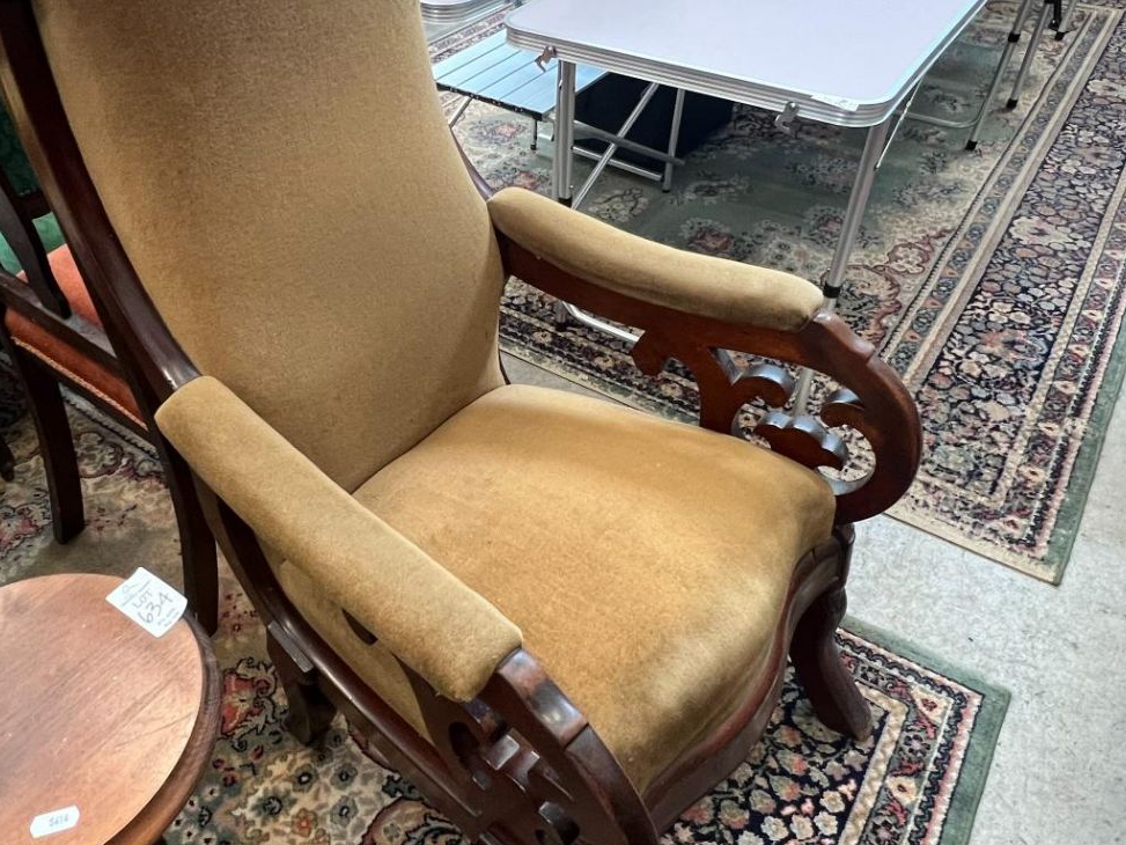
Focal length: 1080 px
### Check whether the distance from the camera to the surface at <352, 250> exceeds 47 cm.
[A] No
[B] Yes
B

### Check whether the distance from the camera to the armchair seat cushion at <604, 556> exceeds 50 cm.
[A] No
[B] Yes
B

### Check whether the distance from the camera to the surface at <58, 634> exceeds 100 cm.
[A] Yes
[B] No
B

